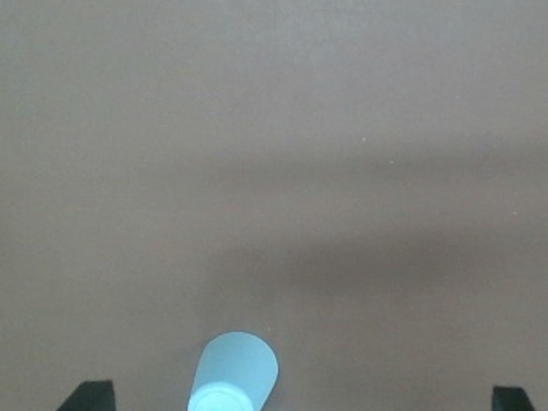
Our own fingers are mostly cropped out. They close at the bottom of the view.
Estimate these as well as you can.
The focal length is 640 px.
I need the distance between the fingertips and the blue cup seen at (236,377). (Unit: inches) Tell me briefly.
=> About 16.2 inches from the blue cup seen at (236,377).
